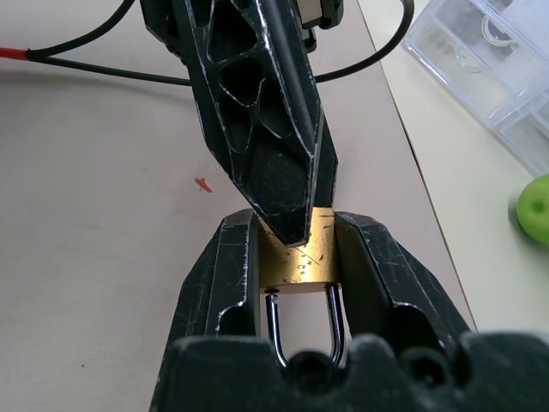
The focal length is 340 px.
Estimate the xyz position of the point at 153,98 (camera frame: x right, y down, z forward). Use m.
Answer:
(-0.092, -0.081, 0.261)

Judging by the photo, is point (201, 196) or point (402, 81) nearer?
point (201, 196)

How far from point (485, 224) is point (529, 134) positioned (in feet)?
0.430

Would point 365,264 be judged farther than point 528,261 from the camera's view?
No

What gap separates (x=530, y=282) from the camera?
31.8cm

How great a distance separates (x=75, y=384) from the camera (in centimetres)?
17.4

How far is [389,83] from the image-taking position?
0.381 m

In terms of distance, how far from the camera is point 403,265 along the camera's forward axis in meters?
0.069

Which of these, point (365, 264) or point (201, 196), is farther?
point (201, 196)

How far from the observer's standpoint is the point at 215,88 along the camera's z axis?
0.072m

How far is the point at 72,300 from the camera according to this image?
18.8 centimetres

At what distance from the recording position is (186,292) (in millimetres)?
68

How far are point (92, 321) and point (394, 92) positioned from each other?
359 millimetres

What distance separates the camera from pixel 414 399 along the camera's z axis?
0.163 ft

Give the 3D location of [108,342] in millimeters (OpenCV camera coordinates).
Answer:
(-91, 79, 186)

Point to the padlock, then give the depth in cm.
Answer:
(300, 263), 9.1 cm

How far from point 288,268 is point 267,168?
0.030 metres

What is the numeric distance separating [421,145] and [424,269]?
1.045 feet
